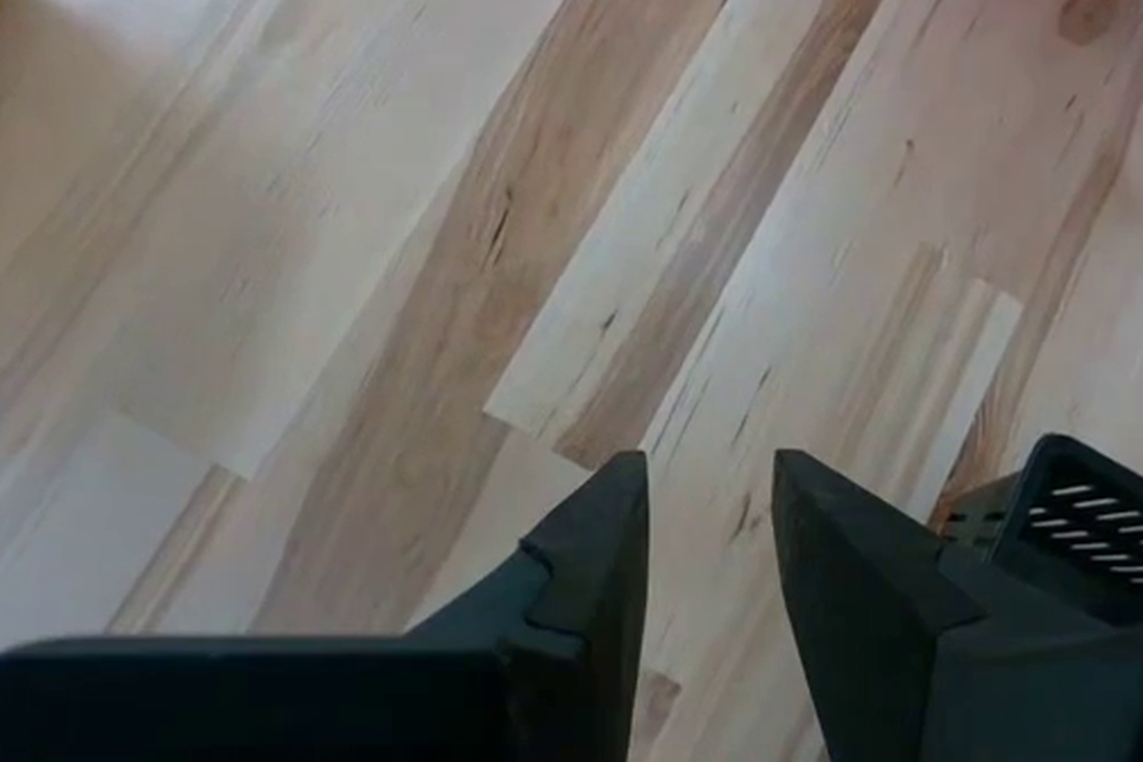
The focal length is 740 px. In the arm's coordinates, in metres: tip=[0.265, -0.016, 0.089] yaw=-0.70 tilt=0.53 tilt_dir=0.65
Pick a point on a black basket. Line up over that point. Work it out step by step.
Black basket: at (1071, 522)
Where the gripper would land: (644, 487)
Gap right in the image ~ 0.114 m
Gap up in the image ~ -0.010 m
Image right, in the arm's axes = (cos(yaw), sin(yaw)) = (cos(-0.70), sin(-0.70)) = (0.765, -0.644)
Image up, in the arm's axes = (-sin(yaw), cos(yaw)) = (0.644, 0.765)
Move = gap right * image right + gap up * image up = 0.114 * (0.765, -0.644) + (-0.010) * (0.644, 0.765) = (0.081, -0.081) m
Target = tip + move = (0.265, -0.016) + (0.081, -0.081) = (0.346, -0.097) m
Length of the move = sqrt(0.081**2 + (-0.081)**2) = 0.115 m
Lined up before the move (within 0.02 m)? 0.115 >= 0.02, so no
